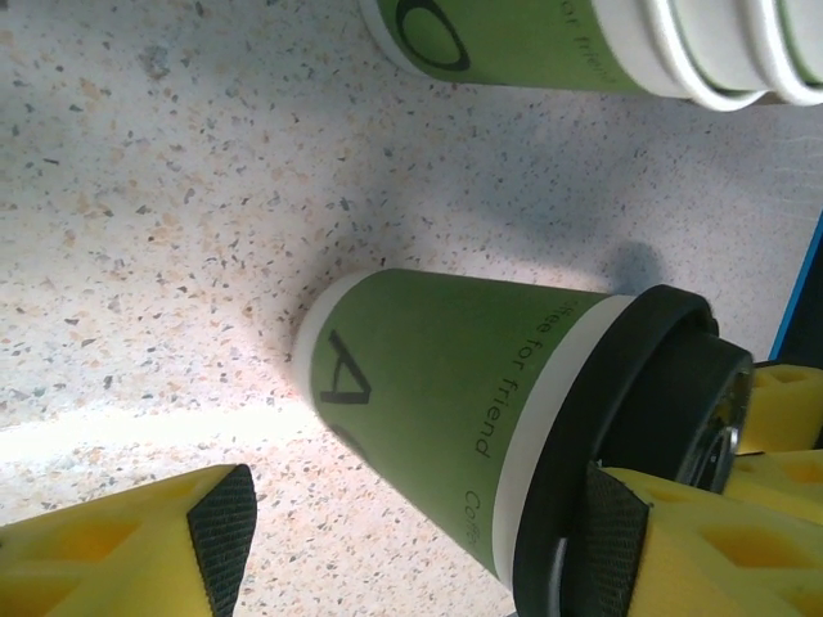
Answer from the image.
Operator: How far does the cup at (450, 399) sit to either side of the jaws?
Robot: Right 0.8 centimeters.
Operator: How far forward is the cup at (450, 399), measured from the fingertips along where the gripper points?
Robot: Roughly 2.9 centimeters.
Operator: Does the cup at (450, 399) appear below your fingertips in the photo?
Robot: No.
